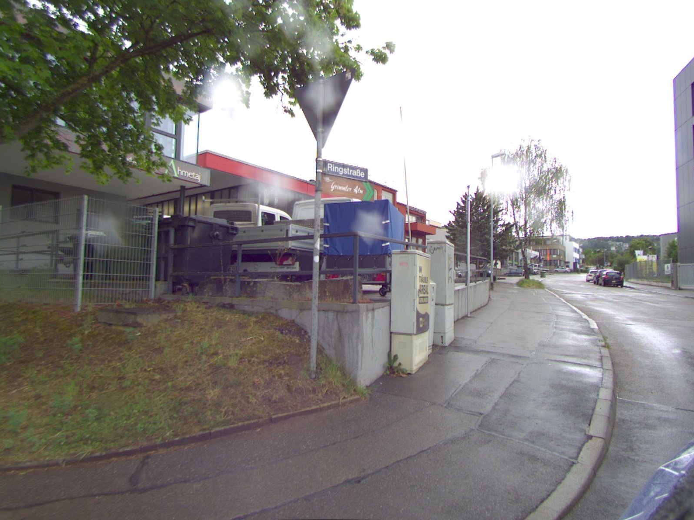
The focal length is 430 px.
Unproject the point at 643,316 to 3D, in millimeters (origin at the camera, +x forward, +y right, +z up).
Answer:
(13952, 9266, -1697)

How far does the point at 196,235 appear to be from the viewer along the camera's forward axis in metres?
6.64

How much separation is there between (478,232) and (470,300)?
30.5 metres

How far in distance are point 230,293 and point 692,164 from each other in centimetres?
5250

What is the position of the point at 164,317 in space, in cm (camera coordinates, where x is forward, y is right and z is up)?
(519, -224, -68)

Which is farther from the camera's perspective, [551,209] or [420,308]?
[551,209]

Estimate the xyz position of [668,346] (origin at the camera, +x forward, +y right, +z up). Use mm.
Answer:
(8225, 5917, -1535)

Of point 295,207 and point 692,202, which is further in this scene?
point 692,202

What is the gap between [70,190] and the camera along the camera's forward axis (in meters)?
17.1

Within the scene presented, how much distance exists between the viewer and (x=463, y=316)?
10371mm

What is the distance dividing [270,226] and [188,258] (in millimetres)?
1663

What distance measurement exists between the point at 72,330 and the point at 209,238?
92.4 inches

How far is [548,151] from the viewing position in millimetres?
42137

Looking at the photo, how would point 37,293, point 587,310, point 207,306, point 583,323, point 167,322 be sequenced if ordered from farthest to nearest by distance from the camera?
1. point 587,310
2. point 583,323
3. point 37,293
4. point 207,306
5. point 167,322

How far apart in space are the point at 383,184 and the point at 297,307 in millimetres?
40337

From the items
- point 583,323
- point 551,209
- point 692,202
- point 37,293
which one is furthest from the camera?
point 692,202

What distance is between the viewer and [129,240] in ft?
24.4

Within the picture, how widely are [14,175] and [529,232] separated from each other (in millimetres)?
39628

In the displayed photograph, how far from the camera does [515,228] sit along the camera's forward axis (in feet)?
136

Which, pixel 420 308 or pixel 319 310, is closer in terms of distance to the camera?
pixel 319 310

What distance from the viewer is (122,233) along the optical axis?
7401 mm

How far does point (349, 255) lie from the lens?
7.22 meters

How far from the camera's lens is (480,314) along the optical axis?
11.4 metres
